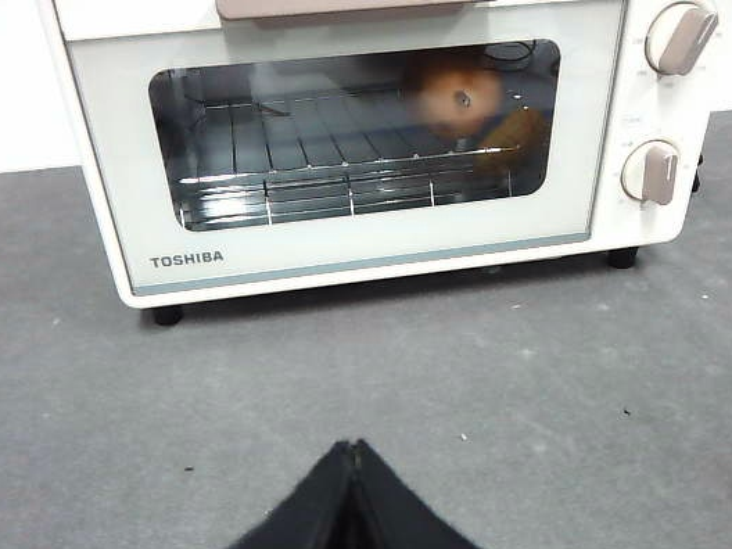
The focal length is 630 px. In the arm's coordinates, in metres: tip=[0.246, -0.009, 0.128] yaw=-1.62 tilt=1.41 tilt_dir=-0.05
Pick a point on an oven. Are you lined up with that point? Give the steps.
Oven: pixel (427, 137)
Going straight down, the gripper lands: below the picture
Gap right in the picture ≈ 0.044 m
Gap up in the picture ≈ 0.270 m
Picture right, in the arm's axes = (cos(yaw), sin(yaw)) = (cos(-1.62), sin(-1.62)) = (-0.049, -0.999)
Picture up, in the arm's axes = (-sin(yaw), cos(yaw)) = (0.999, -0.049)
Move = gap right · picture right + gap up · picture up = 0.044 · (-0.049, -0.999) + 0.270 · (0.999, -0.049) = (0.268, -0.057) m
New position = tip + move = (0.246, -0.009) + (0.268, -0.057) = (0.514, -0.066) m
Distance to move = √(0.268² + (-0.057)²) = 0.274 m
Lined up (within 0.02 m)? 0.274 ≥ 0.02, so no
